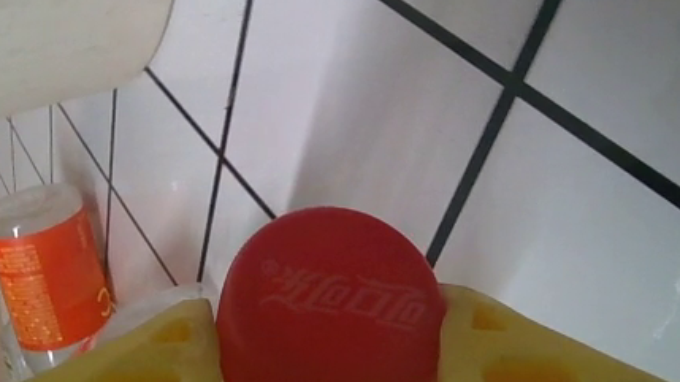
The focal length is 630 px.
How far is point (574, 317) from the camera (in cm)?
13.9
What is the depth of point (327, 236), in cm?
8.8
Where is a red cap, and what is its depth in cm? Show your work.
Position in the image: (332, 309)
Edge pixels: (217, 316), (439, 347)
Span in the image = sqrt((439 - 217)**2 + (347 - 316)**2) = 224 px
True span ~ 2.8 cm
Distance from the camera = focal length * true span / span in the image = 630 * 2.8 / 224 = 7.9 cm
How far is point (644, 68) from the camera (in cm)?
11.6
